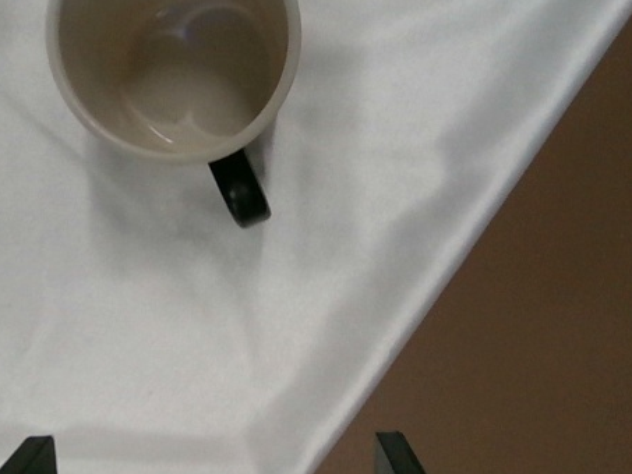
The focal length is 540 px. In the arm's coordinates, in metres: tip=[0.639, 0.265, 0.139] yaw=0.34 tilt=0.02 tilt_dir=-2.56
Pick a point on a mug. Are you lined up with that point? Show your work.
Mug: pixel (175, 35)
Spot straight below the gripper: (237, 323)
Offset right in the picture ~ -0.029 m
Offset up in the picture ~ 0.155 m
Picture right, in the arm's axes = (cos(yaw), sin(yaw)) = (cos(0.34), sin(0.34)) = (0.943, 0.333)
Picture up, in the arm's axes = (-sin(yaw), cos(yaw)) = (-0.333, 0.943)
Move = offset right * picture right + offset up * picture up = -0.029 * (0.943, 0.333) + 0.155 * (-0.333, 0.943) = (-0.079, 0.137) m
Goal = tip + move = (0.639, 0.265) + (-0.079, 0.137) = (0.560, 0.402) m
Length of the move = sqrt((-0.079)**2 + 0.137**2) = 0.158 m
Lined up (within 0.02 m)? 0.158 >= 0.02, so no
